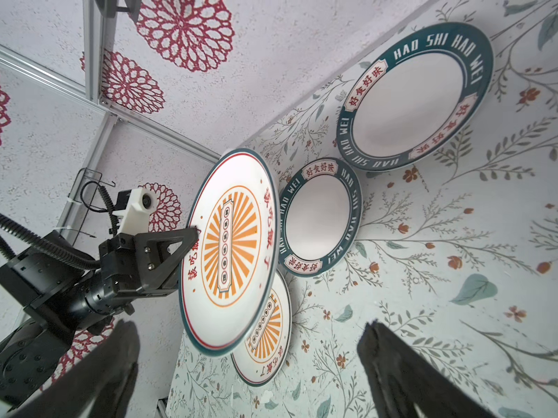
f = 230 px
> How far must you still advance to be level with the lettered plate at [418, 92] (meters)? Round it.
0.25 meters
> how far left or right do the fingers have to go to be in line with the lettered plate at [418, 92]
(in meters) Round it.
right 0.21 meters
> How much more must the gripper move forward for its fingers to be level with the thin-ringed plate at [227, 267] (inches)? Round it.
5 inches
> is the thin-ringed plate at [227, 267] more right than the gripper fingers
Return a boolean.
false
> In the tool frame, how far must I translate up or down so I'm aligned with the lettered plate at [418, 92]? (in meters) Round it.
up 0.07 meters
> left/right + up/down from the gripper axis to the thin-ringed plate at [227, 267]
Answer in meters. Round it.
left 0.02 meters, down 0.07 meters
